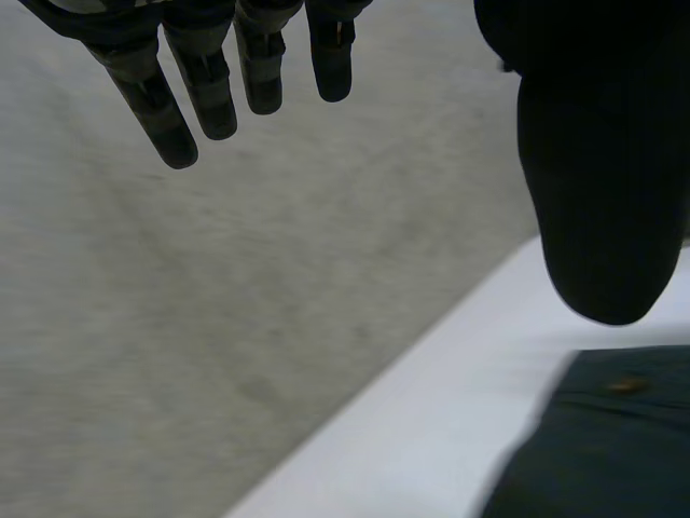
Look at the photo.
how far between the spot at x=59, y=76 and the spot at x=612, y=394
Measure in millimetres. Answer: 714 millimetres
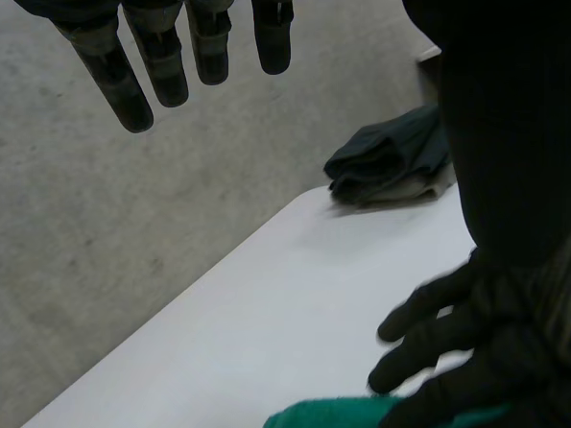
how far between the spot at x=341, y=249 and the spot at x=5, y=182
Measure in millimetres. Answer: 493 millimetres
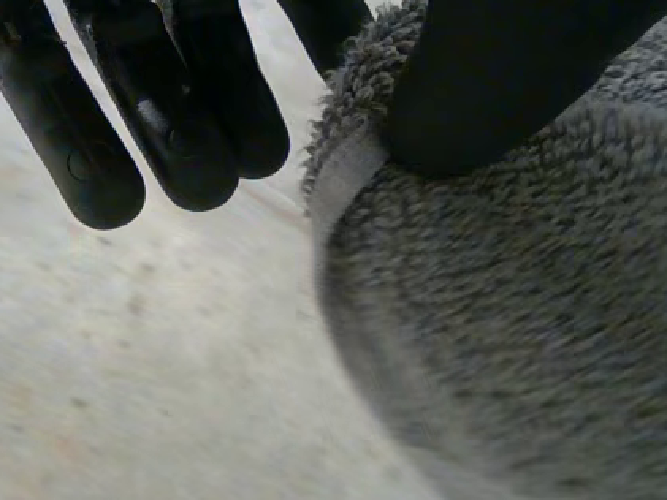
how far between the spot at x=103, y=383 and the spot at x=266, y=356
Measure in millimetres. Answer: 156 millimetres
